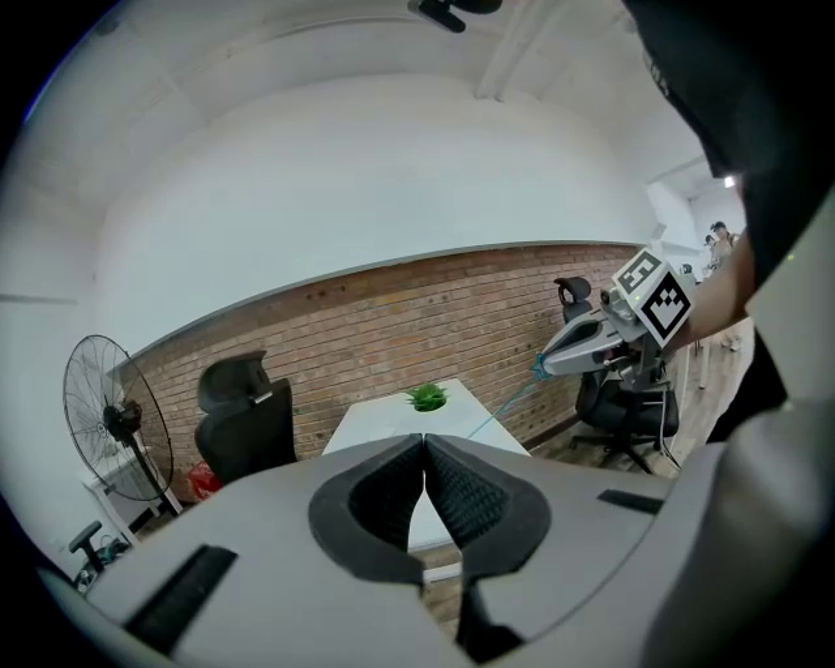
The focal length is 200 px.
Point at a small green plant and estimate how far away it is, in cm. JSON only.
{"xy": [427, 397], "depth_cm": 59.6}
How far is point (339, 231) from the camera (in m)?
0.853
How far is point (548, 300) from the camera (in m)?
1.233
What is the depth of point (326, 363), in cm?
99.8
